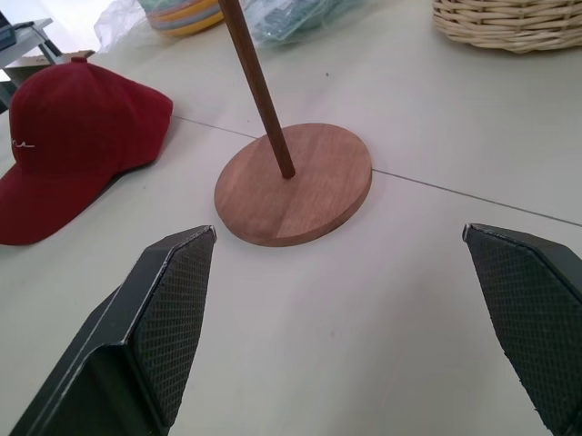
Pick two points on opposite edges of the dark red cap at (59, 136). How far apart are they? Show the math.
Real size ≈ 13.4 cm
Edge pixels: (22, 85), (100, 191)
Size in the image = √((100 - 22)² + (191 - 85)²) = 132 px
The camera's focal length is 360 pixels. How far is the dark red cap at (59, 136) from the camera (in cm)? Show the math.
Distance from the camera = focal length × real size / size in the image = 360 × 13.4 / 132 = 36.5 cm
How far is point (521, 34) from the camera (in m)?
0.316
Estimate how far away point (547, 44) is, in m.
0.315
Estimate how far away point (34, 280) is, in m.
0.326
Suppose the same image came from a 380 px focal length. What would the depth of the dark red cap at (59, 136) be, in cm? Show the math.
Distance from the camera = focal length × real size / size in the image = 380 × 13.4 / 132 = 38.6 cm
